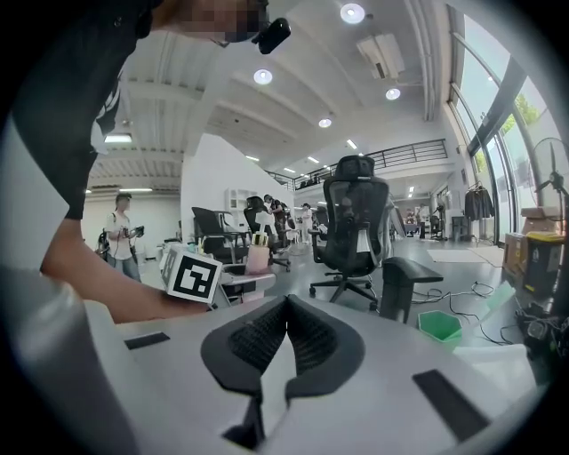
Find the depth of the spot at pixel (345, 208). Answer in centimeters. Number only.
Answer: 92.1
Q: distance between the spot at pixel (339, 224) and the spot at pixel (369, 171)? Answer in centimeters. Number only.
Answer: 46.8
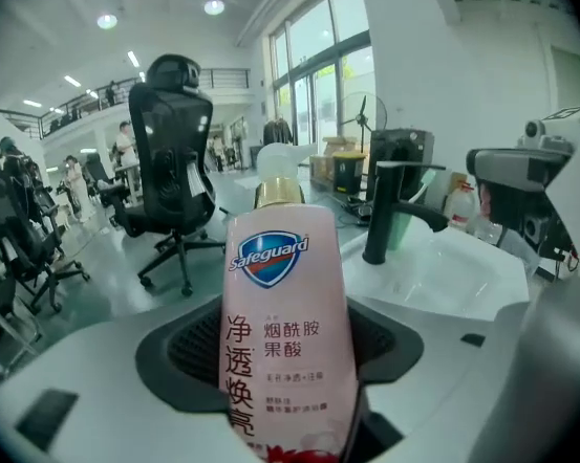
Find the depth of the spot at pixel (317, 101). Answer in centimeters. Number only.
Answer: 338.8
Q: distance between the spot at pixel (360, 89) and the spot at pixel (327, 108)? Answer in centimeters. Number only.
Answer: 103.8
